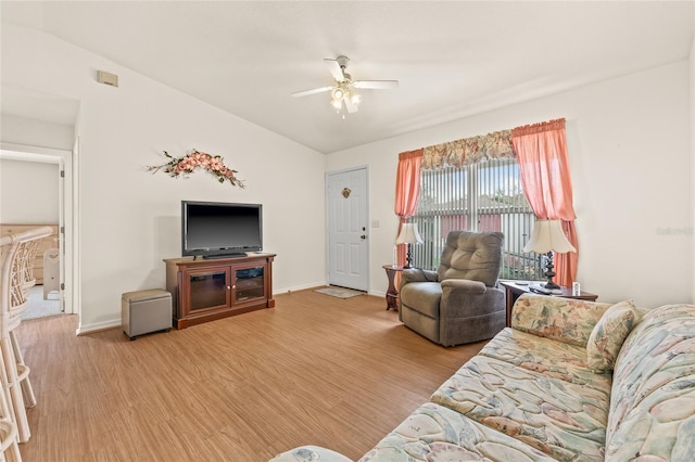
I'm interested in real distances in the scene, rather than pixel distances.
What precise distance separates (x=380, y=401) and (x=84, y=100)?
4.16m

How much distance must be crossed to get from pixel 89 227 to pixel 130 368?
178 centimetres

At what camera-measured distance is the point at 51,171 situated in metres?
5.73

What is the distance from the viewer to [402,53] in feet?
8.86

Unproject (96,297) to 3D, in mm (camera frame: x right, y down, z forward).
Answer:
(-2779, 738, 3275)

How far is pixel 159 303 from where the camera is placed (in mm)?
3154

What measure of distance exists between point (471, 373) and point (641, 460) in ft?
2.82

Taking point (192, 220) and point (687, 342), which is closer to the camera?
point (687, 342)

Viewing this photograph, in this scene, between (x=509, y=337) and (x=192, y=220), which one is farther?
(x=192, y=220)

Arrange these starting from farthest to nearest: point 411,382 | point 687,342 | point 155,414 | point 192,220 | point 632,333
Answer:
point 192,220 → point 411,382 → point 155,414 → point 632,333 → point 687,342

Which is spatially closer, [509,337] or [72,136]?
[509,337]

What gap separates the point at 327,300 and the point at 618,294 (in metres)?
3.37

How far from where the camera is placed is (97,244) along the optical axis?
3289 mm

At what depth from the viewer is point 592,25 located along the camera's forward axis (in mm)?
2188

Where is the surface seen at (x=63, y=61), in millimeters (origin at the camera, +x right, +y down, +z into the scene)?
(-2939, -1759, 3066)

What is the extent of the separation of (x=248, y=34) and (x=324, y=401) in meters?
3.13

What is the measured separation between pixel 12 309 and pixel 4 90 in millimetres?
2678

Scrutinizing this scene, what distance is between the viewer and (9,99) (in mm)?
3143

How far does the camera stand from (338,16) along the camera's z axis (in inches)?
93.7

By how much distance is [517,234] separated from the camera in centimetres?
343

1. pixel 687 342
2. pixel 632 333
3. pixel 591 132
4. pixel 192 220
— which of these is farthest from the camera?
pixel 192 220

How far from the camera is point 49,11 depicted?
2.66 meters

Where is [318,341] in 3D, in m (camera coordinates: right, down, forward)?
(-0.29, 1.10, 2.94)
